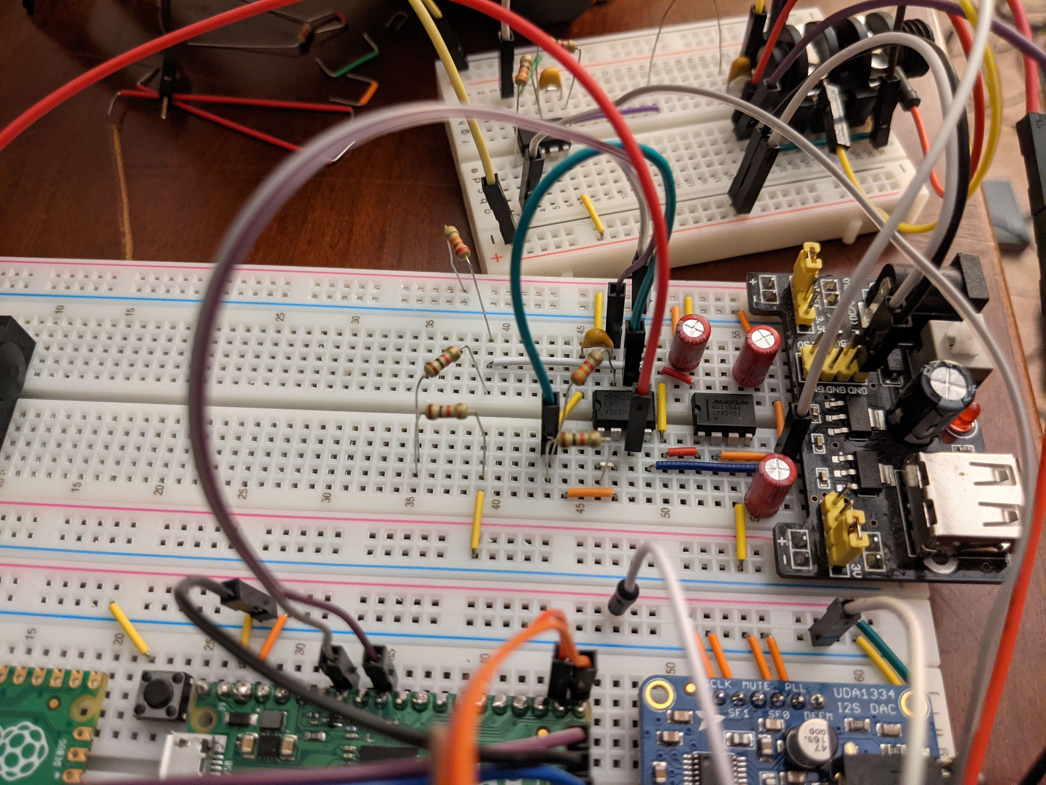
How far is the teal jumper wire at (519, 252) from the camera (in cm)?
10.8
